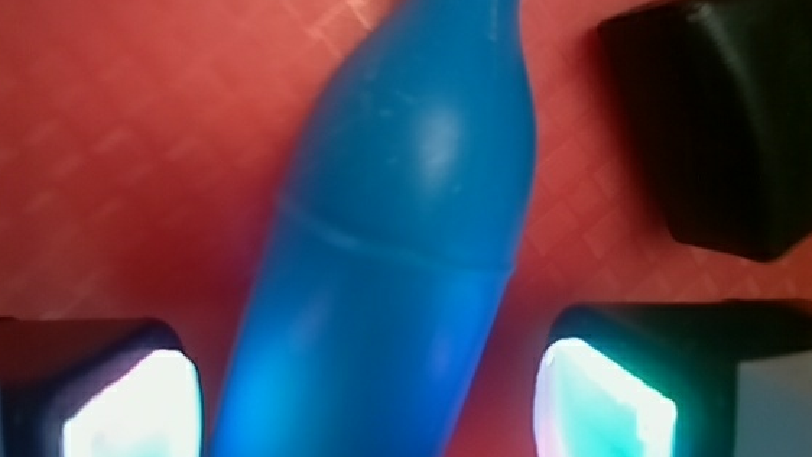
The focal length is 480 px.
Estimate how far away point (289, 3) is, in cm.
7.6
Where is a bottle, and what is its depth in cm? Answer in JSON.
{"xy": [400, 201], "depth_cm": 5.3}
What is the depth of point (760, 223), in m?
0.066
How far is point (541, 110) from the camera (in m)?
0.083
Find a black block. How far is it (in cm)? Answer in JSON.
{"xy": [726, 114], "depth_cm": 6.5}
